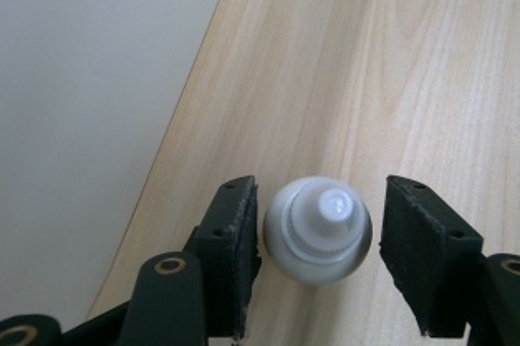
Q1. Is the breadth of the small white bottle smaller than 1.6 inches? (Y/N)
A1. Y

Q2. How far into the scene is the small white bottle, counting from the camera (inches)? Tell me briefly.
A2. 3.5 inches from the camera.

